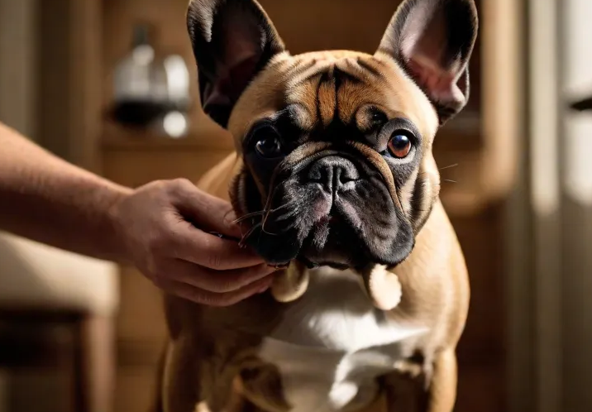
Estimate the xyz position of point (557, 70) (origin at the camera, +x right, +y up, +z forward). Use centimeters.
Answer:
(55, 29, 190)

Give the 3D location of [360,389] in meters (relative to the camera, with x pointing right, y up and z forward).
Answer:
(0.05, -0.15, 0.72)

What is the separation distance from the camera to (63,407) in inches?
76.3

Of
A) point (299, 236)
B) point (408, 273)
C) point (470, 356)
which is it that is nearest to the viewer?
point (299, 236)

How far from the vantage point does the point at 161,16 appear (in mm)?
1936

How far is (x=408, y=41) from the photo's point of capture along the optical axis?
25.2 inches

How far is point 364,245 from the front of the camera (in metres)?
0.58

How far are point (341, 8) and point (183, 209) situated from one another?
1262 millimetres

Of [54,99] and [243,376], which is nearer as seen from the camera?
[243,376]

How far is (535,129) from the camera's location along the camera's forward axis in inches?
73.8

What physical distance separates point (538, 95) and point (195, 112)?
2.39ft

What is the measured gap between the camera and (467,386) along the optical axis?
1775 mm

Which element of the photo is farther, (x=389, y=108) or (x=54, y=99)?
(x=54, y=99)

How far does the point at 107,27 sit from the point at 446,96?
1455 mm

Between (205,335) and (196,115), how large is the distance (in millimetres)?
1280

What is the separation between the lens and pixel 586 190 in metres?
1.88

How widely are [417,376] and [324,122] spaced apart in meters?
0.23

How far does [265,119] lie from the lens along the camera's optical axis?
2.00 feet

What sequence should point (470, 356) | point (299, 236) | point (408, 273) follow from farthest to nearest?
1. point (470, 356)
2. point (408, 273)
3. point (299, 236)

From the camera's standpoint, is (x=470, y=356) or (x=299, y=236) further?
(x=470, y=356)

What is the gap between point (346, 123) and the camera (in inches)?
23.7

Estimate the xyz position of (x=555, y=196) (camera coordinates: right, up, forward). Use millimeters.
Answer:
(548, 20, 1889)

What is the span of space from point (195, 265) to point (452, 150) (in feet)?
4.09
